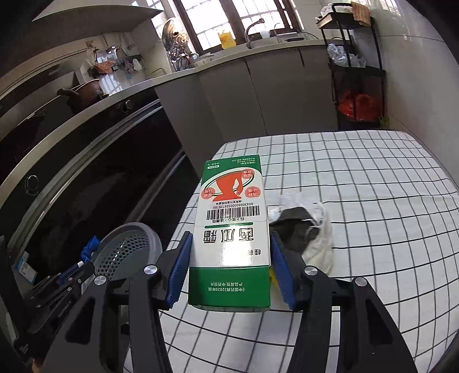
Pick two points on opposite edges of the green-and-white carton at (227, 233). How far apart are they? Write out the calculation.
True size ~ 4.8 cm
Endpoints: (193, 233), (268, 233)
Size in the image = 268 - 193 = 75 px
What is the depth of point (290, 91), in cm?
95.0
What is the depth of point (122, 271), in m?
0.422
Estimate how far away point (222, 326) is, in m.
0.190
